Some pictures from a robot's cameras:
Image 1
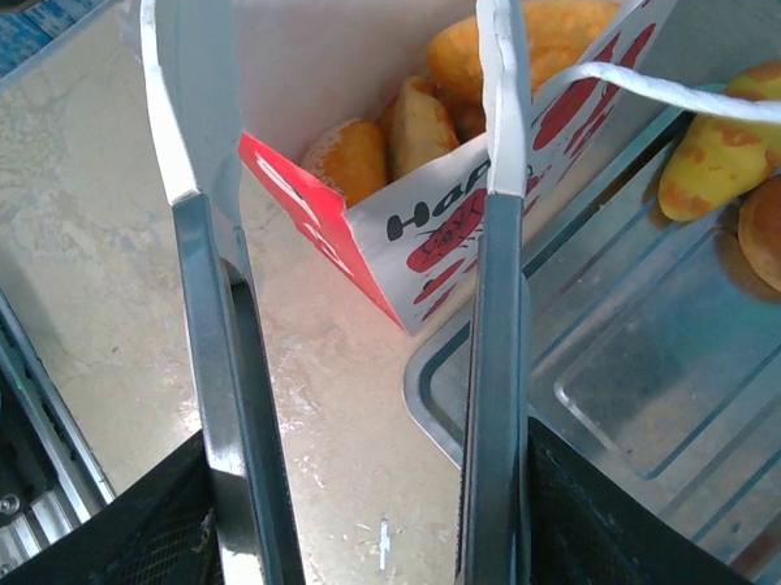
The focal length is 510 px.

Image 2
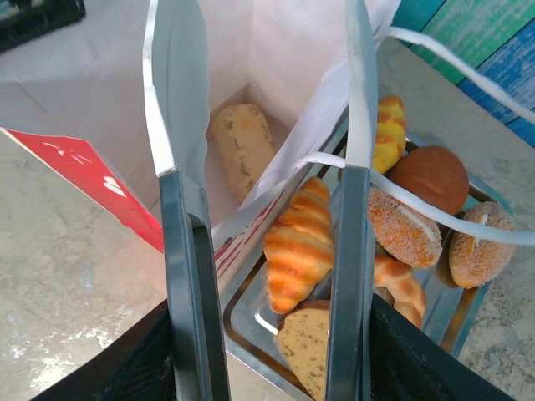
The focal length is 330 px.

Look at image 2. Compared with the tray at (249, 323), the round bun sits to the right in the photo.
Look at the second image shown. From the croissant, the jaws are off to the left as seen in the photo.
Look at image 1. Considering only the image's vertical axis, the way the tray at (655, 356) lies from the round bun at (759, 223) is down.
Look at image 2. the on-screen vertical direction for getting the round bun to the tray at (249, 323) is down
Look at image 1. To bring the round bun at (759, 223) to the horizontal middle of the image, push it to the left.
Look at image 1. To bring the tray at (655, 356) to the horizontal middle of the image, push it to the left.
